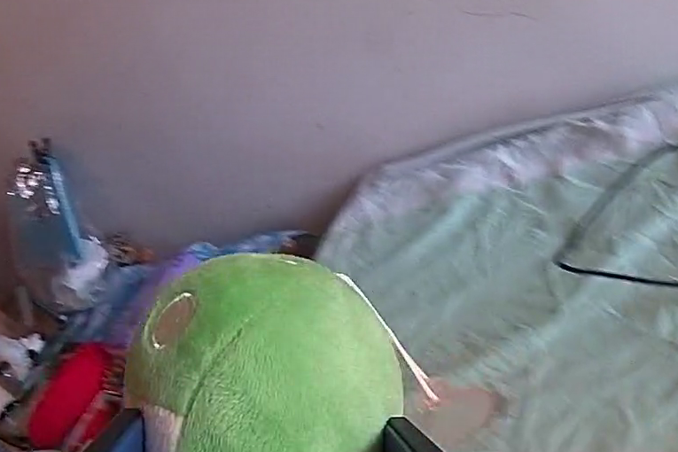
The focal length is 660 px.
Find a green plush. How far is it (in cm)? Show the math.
Location: (264, 372)
Opposite edges: (146, 431), (381, 431)
Size in pixels = 381 - 146 = 235 px
Physical size ≈ 4.6 cm
Depth = focal length · physical size / size in pixels = 660 · 4.6 / 235 = 12.9 cm
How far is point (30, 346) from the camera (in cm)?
118.0
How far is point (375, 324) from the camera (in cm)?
13.9
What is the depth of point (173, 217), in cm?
109.5
